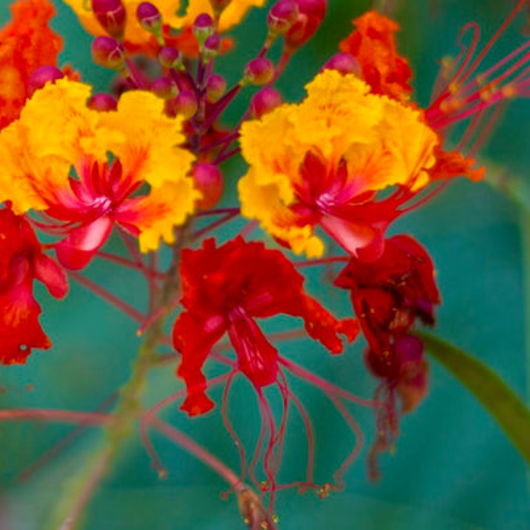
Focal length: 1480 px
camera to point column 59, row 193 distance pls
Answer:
about 28.7 cm
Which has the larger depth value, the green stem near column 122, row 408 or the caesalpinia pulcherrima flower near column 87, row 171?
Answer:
the green stem
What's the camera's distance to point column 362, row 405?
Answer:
about 36.6 cm
